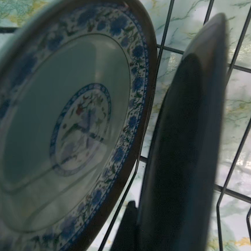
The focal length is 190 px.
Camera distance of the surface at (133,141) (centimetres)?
16.5
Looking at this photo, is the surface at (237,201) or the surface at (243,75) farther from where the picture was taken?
surface at (237,201)
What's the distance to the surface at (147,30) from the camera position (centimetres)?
11.8
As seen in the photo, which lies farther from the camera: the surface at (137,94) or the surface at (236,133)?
surface at (236,133)
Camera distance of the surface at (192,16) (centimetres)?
14.4
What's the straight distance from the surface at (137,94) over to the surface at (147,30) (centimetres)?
4.3
